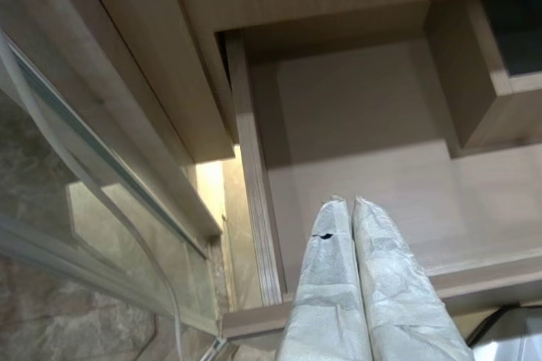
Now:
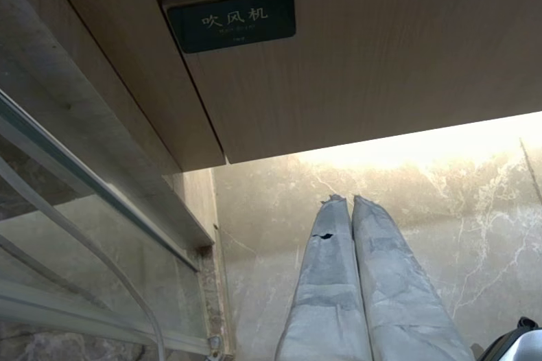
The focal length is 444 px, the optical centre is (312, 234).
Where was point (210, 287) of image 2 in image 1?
[219, 273]
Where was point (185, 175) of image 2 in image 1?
[198, 167]
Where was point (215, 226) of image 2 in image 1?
[223, 217]
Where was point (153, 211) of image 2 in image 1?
[168, 199]
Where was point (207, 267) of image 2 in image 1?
[216, 255]
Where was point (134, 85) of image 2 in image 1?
[156, 84]
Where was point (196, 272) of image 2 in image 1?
[206, 260]
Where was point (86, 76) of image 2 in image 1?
[120, 75]
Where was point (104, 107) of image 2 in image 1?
[133, 103]
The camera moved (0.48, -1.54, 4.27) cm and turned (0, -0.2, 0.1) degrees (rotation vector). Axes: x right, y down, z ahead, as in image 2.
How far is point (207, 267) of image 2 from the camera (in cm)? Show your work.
In image 1: (216, 255)
Lens distortion: small
With the camera's turn undone = (216, 255) rotated by (0, 0.2, -0.1) degrees = (218, 255)
Shift in y = 255 − 267 = -12 px
Pixels from centre = 255 − 234 = 21 px
Depth = (focal length × move down − pixels from centre × move ahead) / shift = (444 × (-1.54) − 21 × 4.27) / (-12) = (-683.76 − 89.67) / (-12) = -773.43 / (-12) = 64.5 cm
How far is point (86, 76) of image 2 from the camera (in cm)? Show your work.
In image 1: (120, 75)
Lens distortion: small
With the camera's turn undone = (120, 75) rotated by (0, 0.2, -0.1) degrees = (122, 76)
Shift in x = 122 − 86 = 36 px
Pixels from centre = 122 − 312 = -190 px
Depth = (focal length × move right − pixels from centre × move ahead) / shift = (444 × 0.48 − (-190) × 4.27) / 36 = (213.12 − (-811.3)) / 36 = 1024.42 / 36 = 28.5 cm
